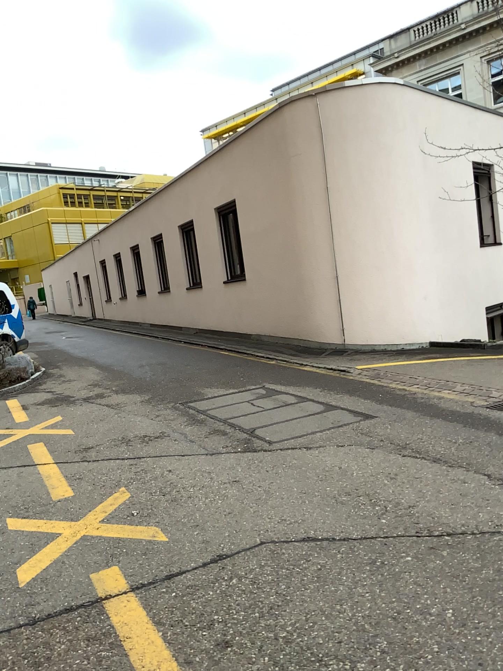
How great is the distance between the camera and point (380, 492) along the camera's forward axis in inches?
138

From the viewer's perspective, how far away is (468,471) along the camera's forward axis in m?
3.69

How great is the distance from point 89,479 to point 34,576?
1362 mm

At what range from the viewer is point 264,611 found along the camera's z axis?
7.88 ft

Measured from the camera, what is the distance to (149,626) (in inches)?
92.7

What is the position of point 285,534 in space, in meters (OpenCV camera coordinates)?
(0.19, 1.14, 3.07)

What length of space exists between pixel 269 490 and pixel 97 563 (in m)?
1.23

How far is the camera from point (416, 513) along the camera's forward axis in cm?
318

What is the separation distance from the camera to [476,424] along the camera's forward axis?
463 cm

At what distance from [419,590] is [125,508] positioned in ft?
6.23

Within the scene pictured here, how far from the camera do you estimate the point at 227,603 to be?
8.13ft

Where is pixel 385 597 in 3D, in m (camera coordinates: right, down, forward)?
(0.59, 1.17, 2.42)

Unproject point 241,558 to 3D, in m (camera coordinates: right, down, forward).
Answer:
(-0.05, 1.18, 2.85)

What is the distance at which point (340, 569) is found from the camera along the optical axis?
8.77ft

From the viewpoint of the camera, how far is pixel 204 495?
372cm
